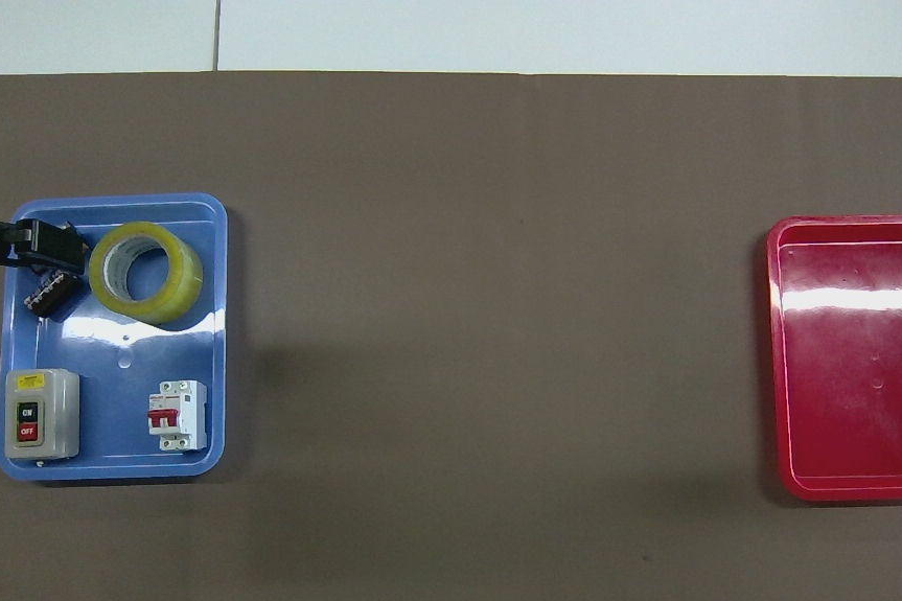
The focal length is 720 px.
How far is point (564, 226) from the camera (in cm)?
87.6
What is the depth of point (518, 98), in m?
0.90
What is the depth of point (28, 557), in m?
0.83
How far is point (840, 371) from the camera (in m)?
0.85
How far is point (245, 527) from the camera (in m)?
0.84
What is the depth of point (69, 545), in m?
0.83
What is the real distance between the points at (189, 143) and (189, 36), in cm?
14.6
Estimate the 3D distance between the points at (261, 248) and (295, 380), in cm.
17.1
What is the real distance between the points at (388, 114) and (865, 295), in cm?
62.4
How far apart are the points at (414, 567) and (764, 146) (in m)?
0.67
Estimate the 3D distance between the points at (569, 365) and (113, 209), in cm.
57.3
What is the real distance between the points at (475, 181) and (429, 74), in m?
0.15
